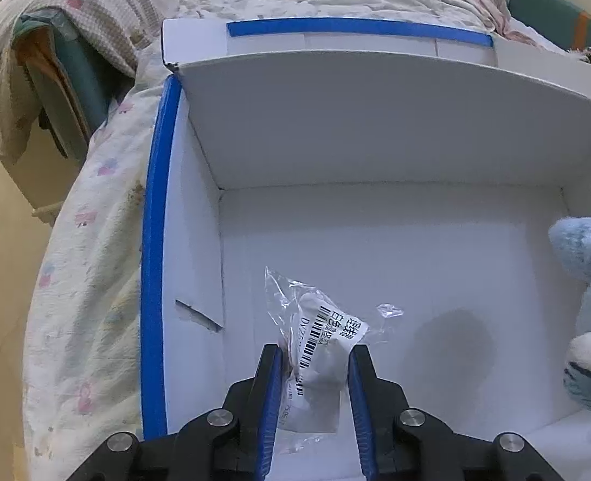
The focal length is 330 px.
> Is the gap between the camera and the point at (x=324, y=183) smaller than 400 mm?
Yes
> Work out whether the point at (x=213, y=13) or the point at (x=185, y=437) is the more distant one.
The point at (x=213, y=13)
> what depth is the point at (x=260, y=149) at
213 mm
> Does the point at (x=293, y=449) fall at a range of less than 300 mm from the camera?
Yes
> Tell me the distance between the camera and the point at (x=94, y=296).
242 mm
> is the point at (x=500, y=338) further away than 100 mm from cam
Yes
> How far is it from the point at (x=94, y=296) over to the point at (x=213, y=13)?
762 mm
